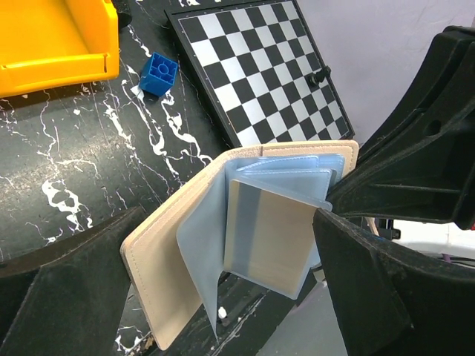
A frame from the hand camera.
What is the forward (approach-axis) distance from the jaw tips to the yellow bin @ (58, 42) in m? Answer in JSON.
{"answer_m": 0.240}
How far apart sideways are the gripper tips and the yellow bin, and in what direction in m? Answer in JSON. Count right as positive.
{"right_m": -0.193}
